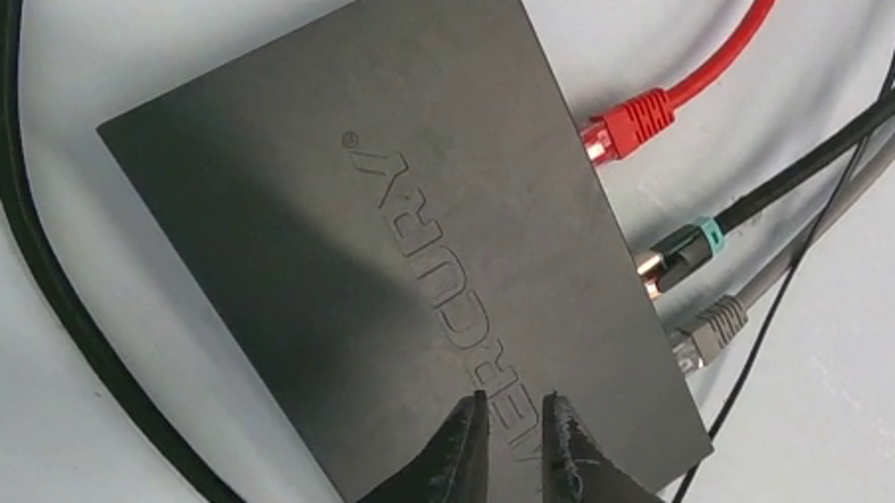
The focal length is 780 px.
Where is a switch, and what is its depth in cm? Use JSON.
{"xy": [395, 220], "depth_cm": 18.4}
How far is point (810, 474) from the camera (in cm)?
28.5
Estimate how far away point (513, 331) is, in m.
0.202
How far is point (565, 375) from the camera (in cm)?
21.0
